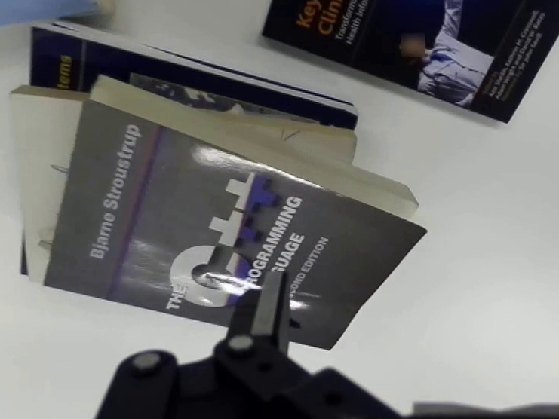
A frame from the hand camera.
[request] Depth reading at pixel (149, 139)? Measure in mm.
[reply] 322 mm
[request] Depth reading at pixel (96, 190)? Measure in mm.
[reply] 347 mm
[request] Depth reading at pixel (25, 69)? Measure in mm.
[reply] 420 mm
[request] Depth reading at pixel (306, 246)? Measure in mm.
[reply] 368 mm
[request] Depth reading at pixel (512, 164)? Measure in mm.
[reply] 476 mm
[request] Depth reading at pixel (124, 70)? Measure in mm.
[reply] 369 mm
